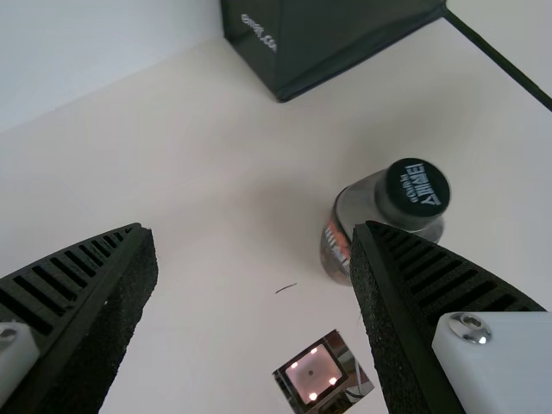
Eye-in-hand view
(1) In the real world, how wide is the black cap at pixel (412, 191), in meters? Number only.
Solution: 0.041
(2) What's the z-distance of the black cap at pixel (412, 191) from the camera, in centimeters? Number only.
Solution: 18.8
